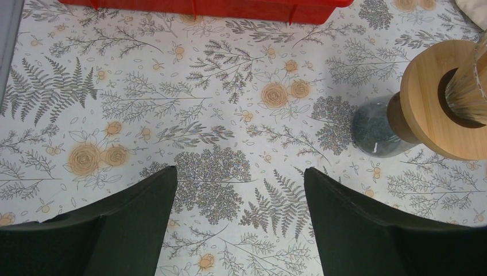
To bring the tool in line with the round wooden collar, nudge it right.
